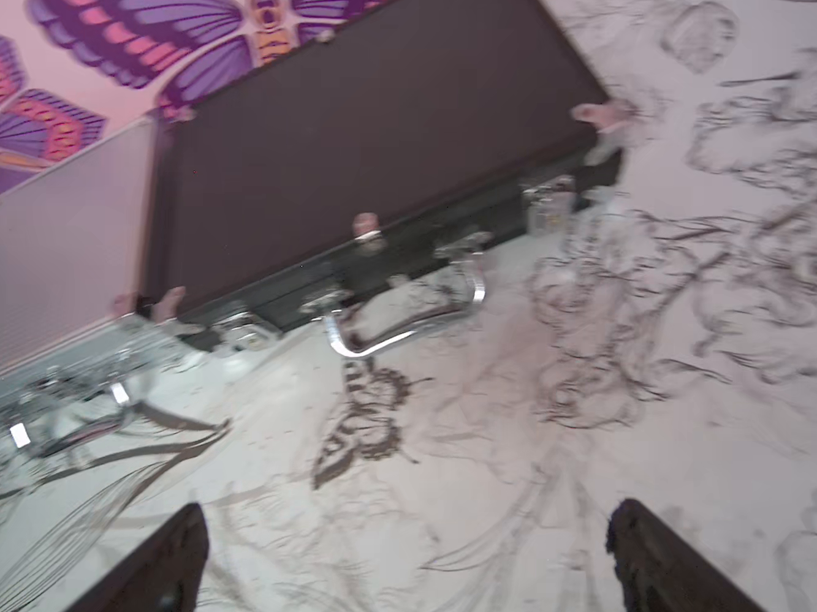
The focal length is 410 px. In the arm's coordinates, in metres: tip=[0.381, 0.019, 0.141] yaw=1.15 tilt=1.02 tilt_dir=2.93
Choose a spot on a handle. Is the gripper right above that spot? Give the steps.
Handle: at (461, 254)
Spot straight below the gripper: (496, 537)
Gap right in the picture ≈ -0.003 m
Gap up in the picture ≈ 0.142 m
Picture right, in the arm's axes = (cos(yaw), sin(yaw)) = (cos(1.15), sin(1.15)) = (0.408, 0.913)
Picture up, in the arm's axes = (-sin(yaw), cos(yaw)) = (-0.913, 0.408)
Move = gap right × picture right + gap up × picture up = -0.003 × (0.408, 0.913) + 0.142 × (-0.913, 0.408) = (-0.131, 0.055) m
Goal = tip + move = (0.381, 0.019) + (-0.131, 0.055) = (0.250, 0.074) m
Distance to move = √((-0.131)² + 0.055²) = 0.142 m
Lined up (within 0.02 m)? 0.142 ≥ 0.02, so no
